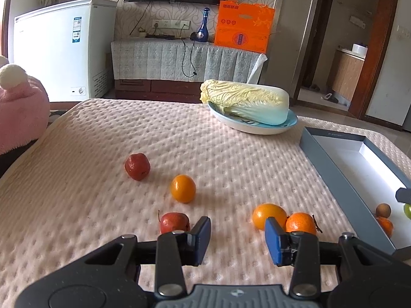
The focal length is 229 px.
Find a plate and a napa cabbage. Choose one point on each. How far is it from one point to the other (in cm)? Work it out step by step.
Plate: at (254, 127), depth ≈ 44.8 cm
Napa cabbage: at (245, 101), depth ≈ 47.9 cm
Difference across the image ≈ 6.7 cm
Depth difference = 47.9 − 44.8 = 3.1 cm
Distance = √(difference across the image² + depth difference²) = √(6.7² + 3.1²) = 7.4 cm
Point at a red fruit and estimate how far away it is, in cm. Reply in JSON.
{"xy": [174, 221], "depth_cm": 22.0}
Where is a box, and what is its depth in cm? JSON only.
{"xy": [336, 167], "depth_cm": 34.1}
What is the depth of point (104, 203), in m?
0.250
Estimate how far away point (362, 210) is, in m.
0.275
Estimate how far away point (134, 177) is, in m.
0.290
